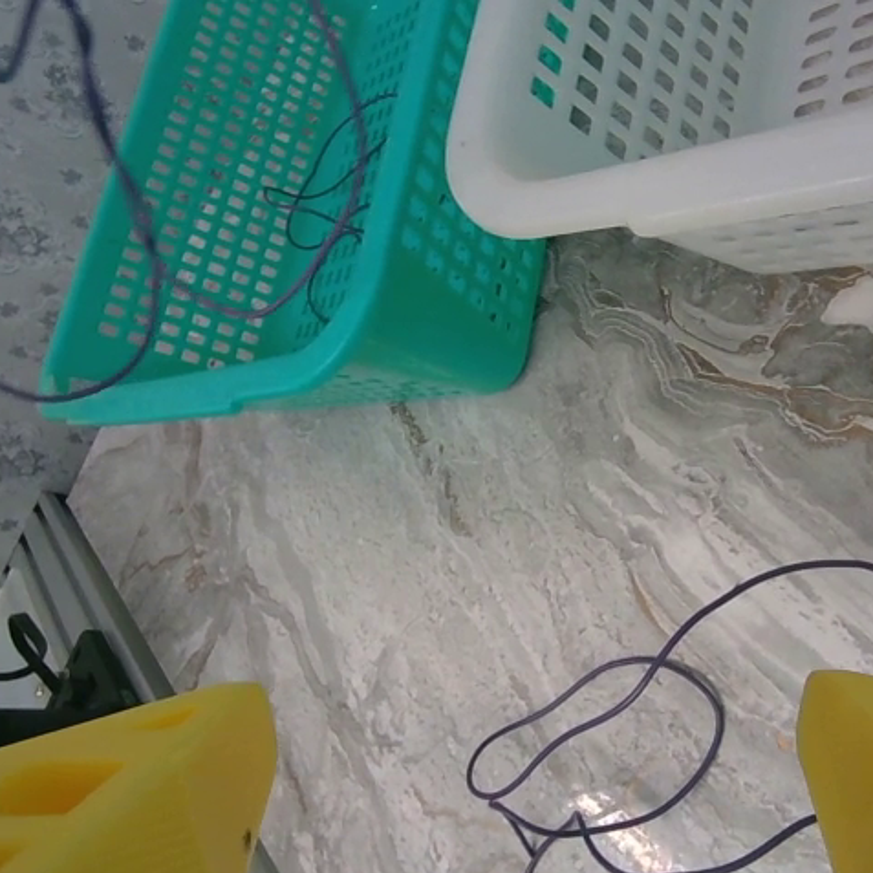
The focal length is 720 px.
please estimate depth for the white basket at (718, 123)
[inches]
The white basket at (718, 123) sits about 9.2 inches away.

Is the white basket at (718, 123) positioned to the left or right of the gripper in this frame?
right

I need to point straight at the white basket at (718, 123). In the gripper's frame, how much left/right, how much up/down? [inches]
Aligning the claw with the white basket at (718, 123) in the gripper's frame takes 2.5 inches to the right and 2.6 inches up.

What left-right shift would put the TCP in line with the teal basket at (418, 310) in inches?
1.3 inches to the left, roughly.

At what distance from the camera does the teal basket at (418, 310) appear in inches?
Depth: 8.7 inches.

